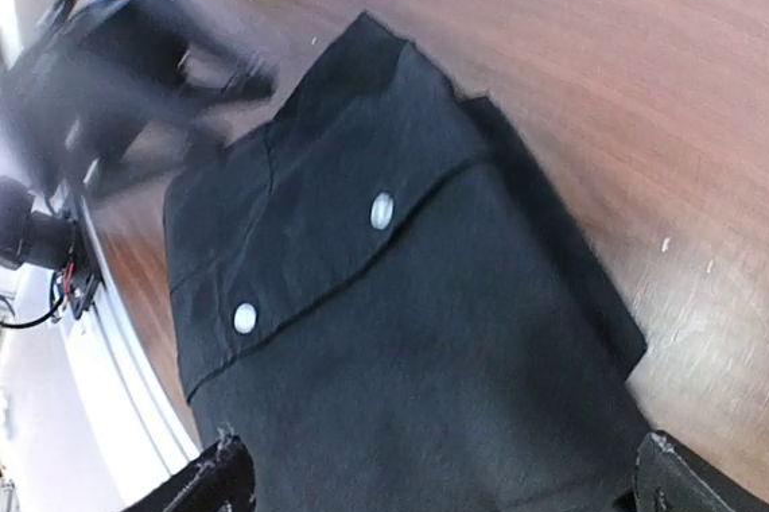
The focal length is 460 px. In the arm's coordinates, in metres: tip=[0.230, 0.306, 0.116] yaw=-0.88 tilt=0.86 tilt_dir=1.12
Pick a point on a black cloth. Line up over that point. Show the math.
Black cloth: pixel (423, 395)
Spot straight below the gripper: (526, 435)
Offset right in the image: about -0.039 m
Offset up in the image: about 0.015 m
Image right, in the arm's axes = (cos(yaw), sin(yaw)) = (cos(-0.88), sin(-0.88)) = (0.637, -0.771)
Image up, in the arm's axes = (-sin(yaw), cos(yaw)) = (0.771, 0.637)
Move = offset right * image right + offset up * image up = -0.039 * (0.637, -0.771) + 0.015 * (0.771, 0.637) = (-0.013, 0.040) m
New position = tip + move = (0.230, 0.306) + (-0.013, 0.040) = (0.217, 0.346) m
Distance to move = sqrt((-0.013)^2 + 0.040^2) = 0.042 m
Lined up to begin with (within 0.02 m)? 0.042 >= 0.02, so no
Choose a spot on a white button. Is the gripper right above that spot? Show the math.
White button: pixel (384, 204)
Spot straight below the gripper: (526, 435)
Offset right in the image: about -0.051 m
Offset up in the image: about 0.093 m
Image right, in the arm's axes = (cos(yaw), sin(yaw)) = (cos(-0.88), sin(-0.88)) = (0.637, -0.771)
Image up, in the arm's axes = (-sin(yaw), cos(yaw)) = (0.771, 0.637)
Move = offset right * image right + offset up * image up = -0.051 * (0.637, -0.771) + 0.093 * (0.771, 0.637) = (0.039, 0.099) m
New position = tip + move = (0.230, 0.306) + (0.039, 0.099) = (0.269, 0.405) m
Distance to move = sqrt(0.039^2 + 0.099^2) = 0.106 m
Lined up (within 0.02 m)? 0.106 >= 0.02, so no
